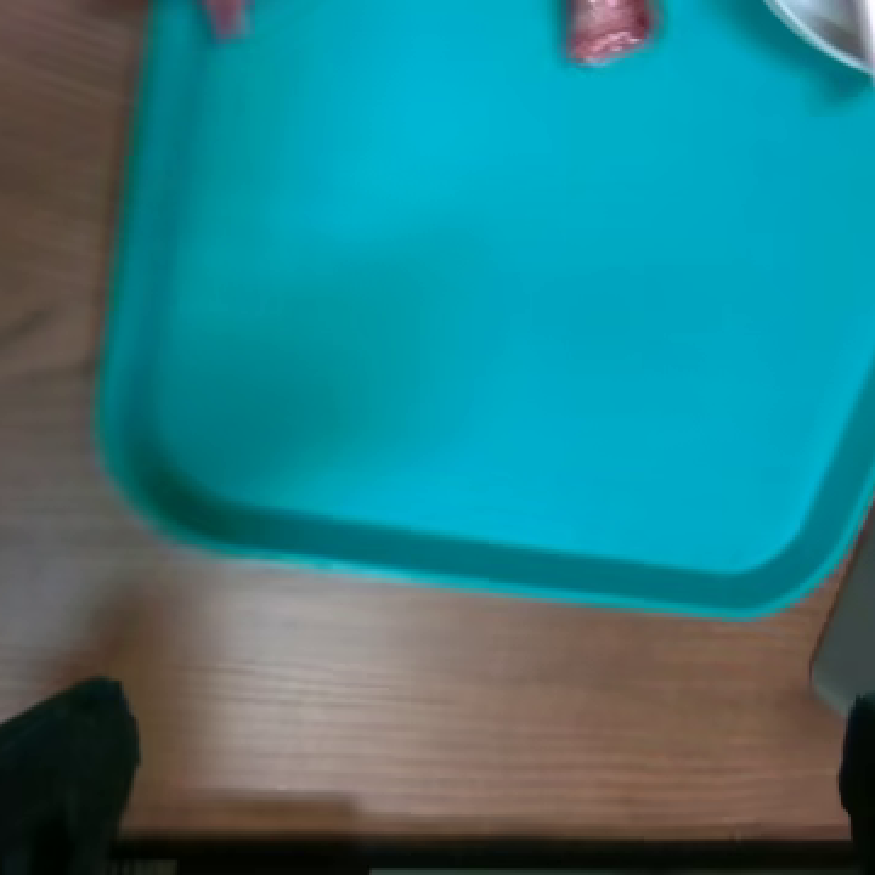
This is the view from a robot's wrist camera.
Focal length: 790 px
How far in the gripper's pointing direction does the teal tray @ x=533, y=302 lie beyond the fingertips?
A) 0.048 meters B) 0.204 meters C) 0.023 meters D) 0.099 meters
B
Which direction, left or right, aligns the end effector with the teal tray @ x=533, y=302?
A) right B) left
A
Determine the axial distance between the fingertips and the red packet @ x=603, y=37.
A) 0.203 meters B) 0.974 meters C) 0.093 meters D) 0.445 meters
A
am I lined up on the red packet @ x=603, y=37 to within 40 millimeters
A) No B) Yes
A
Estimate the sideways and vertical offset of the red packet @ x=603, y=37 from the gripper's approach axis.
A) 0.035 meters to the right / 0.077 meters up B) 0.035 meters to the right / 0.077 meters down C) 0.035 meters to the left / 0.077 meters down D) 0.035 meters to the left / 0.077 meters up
A
